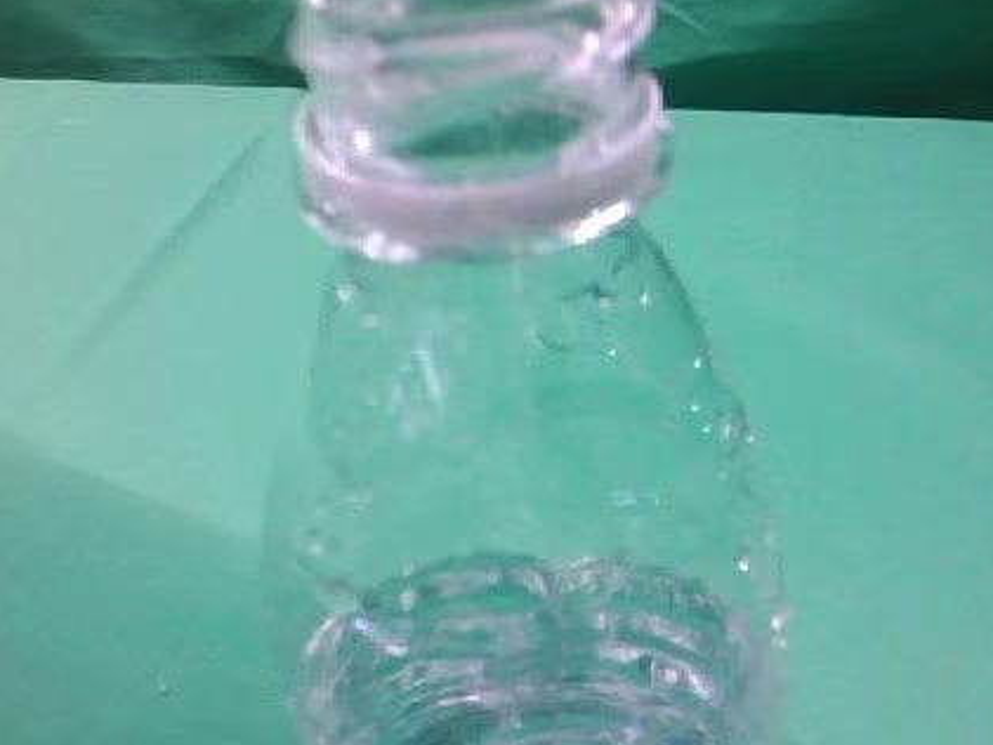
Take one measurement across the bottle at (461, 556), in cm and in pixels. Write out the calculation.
Actual span ~ 13.0 cm
Edges: (270, 556), (777, 556)
Span in the image = 777 - 270 = 507 px
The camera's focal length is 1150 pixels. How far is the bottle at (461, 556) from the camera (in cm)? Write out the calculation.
Distance = focal length * actual span / span in the image = 1150 * 13.0 / 507 = 29.5 cm
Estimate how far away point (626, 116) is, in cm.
48.0
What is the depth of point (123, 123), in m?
0.514
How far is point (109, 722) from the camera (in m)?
0.265
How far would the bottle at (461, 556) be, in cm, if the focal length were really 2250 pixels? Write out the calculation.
Distance = focal length * actual span / span in the image = 2250 * 13.0 / 507 = 57.7 cm
